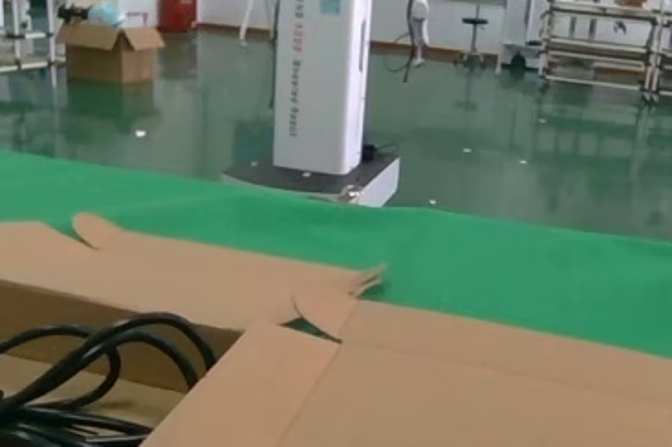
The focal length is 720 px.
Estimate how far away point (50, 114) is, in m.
4.160
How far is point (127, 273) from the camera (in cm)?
57.0
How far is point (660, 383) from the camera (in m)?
0.480
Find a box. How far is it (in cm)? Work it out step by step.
Pixel: (119, 55)
Edge pixels: (69, 50), (156, 57)
Span in pixels = √((156 - 69)² + (57 - 50)²) = 87 px
Physical span ≈ 61.2 cm
Distance from the camera = focal length · physical span / span in pixels = 720 · 61.2 / 87 = 506.5 cm
